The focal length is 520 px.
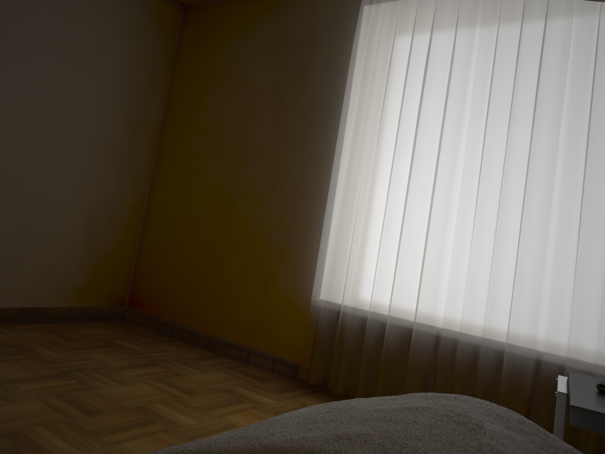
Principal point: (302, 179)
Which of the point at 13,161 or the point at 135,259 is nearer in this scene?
the point at 13,161

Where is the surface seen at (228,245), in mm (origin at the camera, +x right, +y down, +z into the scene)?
(-488, 432, 3437)

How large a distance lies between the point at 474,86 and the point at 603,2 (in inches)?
25.1

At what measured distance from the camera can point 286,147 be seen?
3308 mm

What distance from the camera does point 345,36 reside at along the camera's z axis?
3.20 meters

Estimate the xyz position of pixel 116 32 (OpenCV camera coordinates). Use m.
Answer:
(-1.32, -1.05, 3.71)

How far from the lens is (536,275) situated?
2.25 metres

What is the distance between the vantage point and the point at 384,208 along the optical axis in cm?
275

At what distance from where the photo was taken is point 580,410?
114 centimetres

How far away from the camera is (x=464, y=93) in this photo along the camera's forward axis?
102 inches

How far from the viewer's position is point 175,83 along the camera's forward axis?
4.07 m

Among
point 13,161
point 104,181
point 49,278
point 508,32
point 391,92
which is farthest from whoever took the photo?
point 104,181

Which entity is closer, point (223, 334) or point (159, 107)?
point (223, 334)

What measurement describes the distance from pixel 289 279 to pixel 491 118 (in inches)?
57.3

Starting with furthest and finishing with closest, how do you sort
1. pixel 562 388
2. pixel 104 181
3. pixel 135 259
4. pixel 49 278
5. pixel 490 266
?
pixel 135 259
pixel 104 181
pixel 49 278
pixel 490 266
pixel 562 388

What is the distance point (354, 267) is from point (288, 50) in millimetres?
1531

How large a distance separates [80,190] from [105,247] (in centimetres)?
46

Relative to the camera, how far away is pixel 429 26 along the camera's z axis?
9.22 feet

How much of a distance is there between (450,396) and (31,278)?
302cm

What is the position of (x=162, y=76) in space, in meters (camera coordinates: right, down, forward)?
(-1.09, -0.80, 4.06)

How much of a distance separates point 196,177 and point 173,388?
5.31ft

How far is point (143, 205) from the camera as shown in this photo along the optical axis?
398 cm

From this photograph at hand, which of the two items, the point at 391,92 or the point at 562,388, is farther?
the point at 391,92
